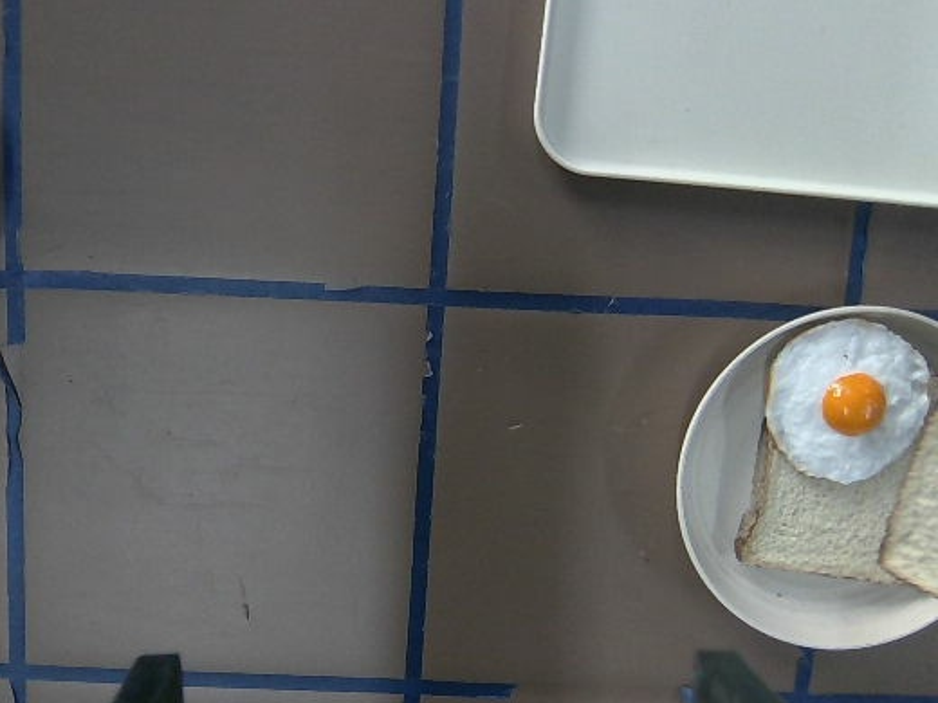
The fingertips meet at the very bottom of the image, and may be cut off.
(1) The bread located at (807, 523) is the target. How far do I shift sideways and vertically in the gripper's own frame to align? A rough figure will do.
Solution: right: 0.24 m, then down: 0.07 m
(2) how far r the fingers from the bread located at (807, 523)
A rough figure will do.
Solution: 0.41 m
